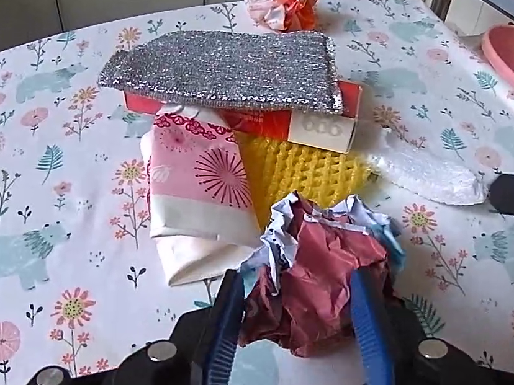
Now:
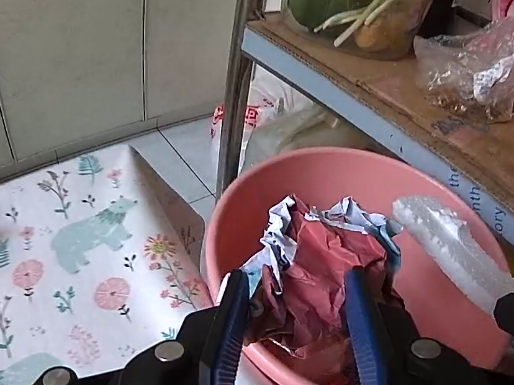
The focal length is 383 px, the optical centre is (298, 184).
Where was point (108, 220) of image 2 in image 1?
[423, 25]
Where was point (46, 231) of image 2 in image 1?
[382, 22]
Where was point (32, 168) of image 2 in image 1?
hidden
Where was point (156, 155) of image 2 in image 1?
hidden
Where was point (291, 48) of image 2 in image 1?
out of view
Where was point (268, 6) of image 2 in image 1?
out of view
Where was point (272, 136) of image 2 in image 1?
hidden
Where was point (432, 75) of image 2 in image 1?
out of view
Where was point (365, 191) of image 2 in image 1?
out of view
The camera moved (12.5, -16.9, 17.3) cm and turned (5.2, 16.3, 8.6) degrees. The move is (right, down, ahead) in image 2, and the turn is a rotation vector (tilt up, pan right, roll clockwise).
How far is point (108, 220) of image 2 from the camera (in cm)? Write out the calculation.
Match in image 1: (423, 25)
Lens distortion: too large to triangulate
Depth by eye ≈ 23.2 cm
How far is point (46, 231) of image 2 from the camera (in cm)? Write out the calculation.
Match in image 1: (382, 22)
Lens distortion: too large to triangulate
Depth by eye ≈ 21.4 cm
